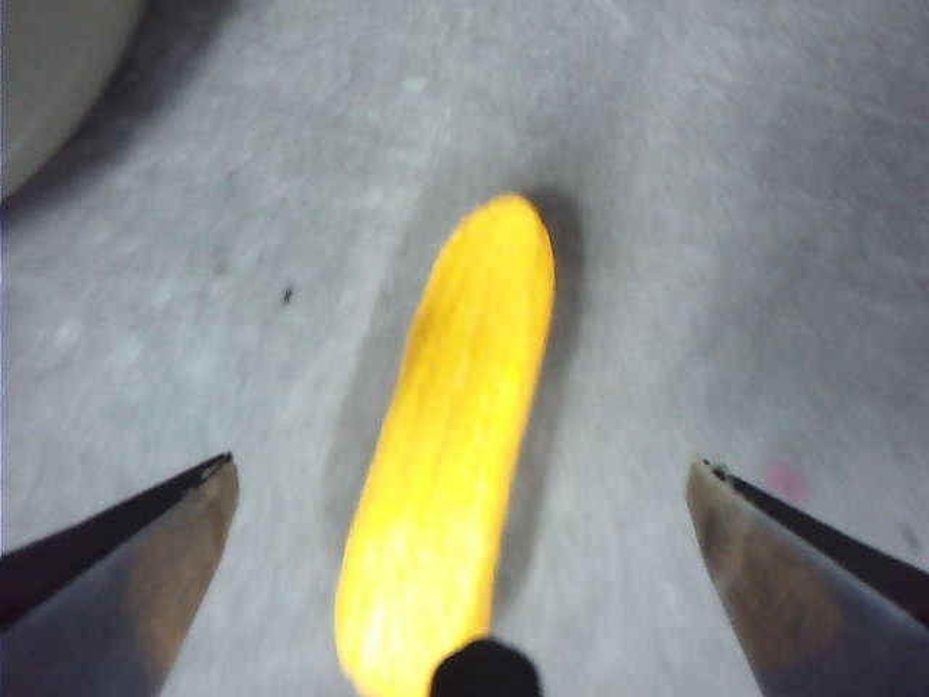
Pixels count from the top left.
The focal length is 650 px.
Q1. From the wrist cam's point of view, where is the yellow corn at (414, 598) relative to the gripper's aim, horizontally and vertically?
A1. 1.6 centimetres left; 4.8 centimetres down.

Q2. Estimate how much forward motion is left before the fingertips draw even with the yellow corn at (414, 598).
A2. 1.7 centimetres.

